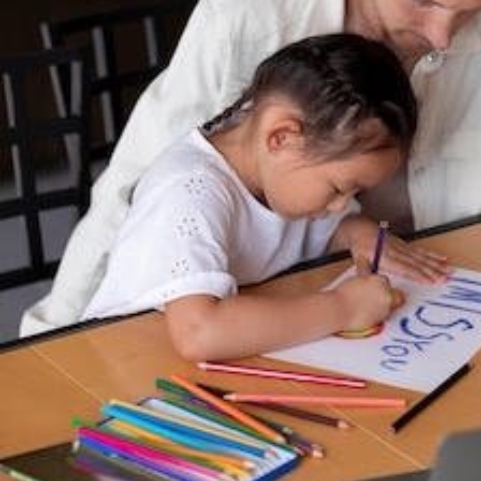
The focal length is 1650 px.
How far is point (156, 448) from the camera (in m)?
1.70
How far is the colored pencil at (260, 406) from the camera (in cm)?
182.0
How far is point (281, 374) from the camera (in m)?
1.89
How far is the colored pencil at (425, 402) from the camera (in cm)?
187.4
